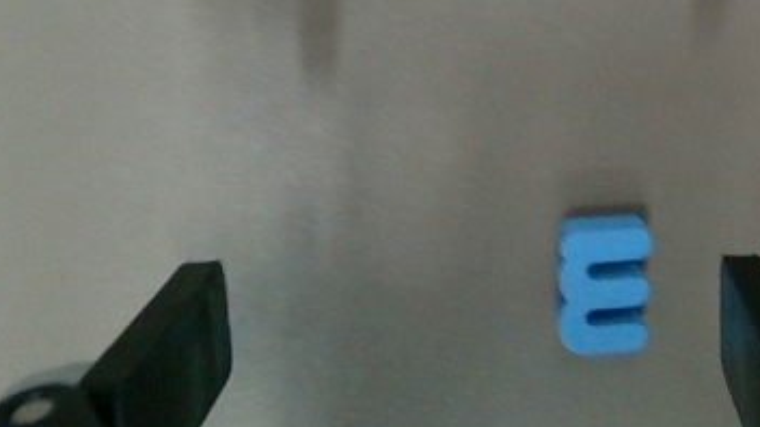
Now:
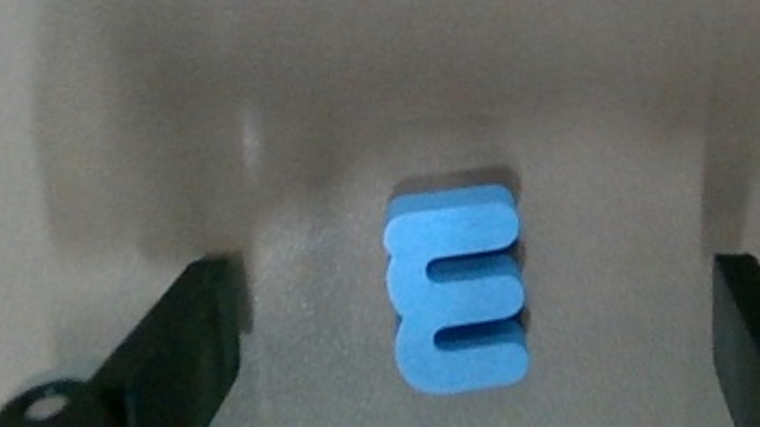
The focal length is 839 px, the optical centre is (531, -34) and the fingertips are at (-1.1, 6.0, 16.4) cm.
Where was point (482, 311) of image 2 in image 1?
[620, 300]
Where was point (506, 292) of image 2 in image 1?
[638, 289]
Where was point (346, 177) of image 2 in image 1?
[518, 196]
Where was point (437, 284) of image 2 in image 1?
[593, 280]
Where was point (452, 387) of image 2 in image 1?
[594, 350]
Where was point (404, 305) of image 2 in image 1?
[569, 292]
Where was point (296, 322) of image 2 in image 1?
[484, 294]
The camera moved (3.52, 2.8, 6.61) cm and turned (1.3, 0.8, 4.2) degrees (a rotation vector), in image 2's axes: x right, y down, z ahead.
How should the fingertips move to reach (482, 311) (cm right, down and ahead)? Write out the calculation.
In image 1: (620, 300)
Lens distortion: small
Corrected for the turn = (620, 300) rotated by (-1.3, -0.8, -4.2) degrees = (634, 315)
Disparity in x = 634 − 482 = 152 px
Pixels from centre = 634 − 531 = 103 px
Depth = (focal length × move right − pixels from centre × move ahead) ÷ disparity = (839 × 3.52 − 103 × 6.61) ÷ 152 = (2953.28 − 680.83) ÷ 152 = 2272.45 ÷ 152 = 15.0 cm
Right of the camera = (x − centre x) × depth ÷ focal length = (482 − 531) × 15.0 ÷ 839 = -0.9 cm
Down from the camera = (y − centre y) × depth ÷ focal length = (311 − (-34)) × 15.0 ÷ 839 = 6.2 cm
From the fingertips = (right, down, depth) − fingertips = (-0.9, 6.2, 15.0) − (-1.1, 6.0, 16.4) = (0.2, 0.2, -1.4) cm
Is that point where the fingertips would close? yes
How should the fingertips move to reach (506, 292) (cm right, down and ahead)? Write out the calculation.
In image 1: (638, 289)
Lens distortion: small
Corrected for the turn = (638, 289) rotated by (-1.3, -0.8, -4.2) degrees = (651, 302)
Disparity in x = 651 − 506 = 145 px
Pixels from centre = 651 − 531 = 120 px
Depth = (focal length × move right − pixels from centre × move ahead) ÷ disparity = (839 × 3.52 − 120 × 6.61) ÷ 145 = (2953.28 − 793.2) ÷ 145 = 2160.08 ÷ 145 = 14.9 cm
Right of the camera = (x − centre x) × depth ÷ focal length = (506 − 531) × 14.9 ÷ 839 = -0.4 cm
Down from the camera = (y − centre y) × depth ÷ focal length = (292 − (-34)) × 14.9 ÷ 839 = 5.8 cm
From the fingertips = (right, down, depth) − fingertips = (-0.4, 5.8, 14.9) − (-1.1, 6.0, 16.4) = (0.7, -0.2, -1.5) cm
Is that point where the fingertips would close? yes
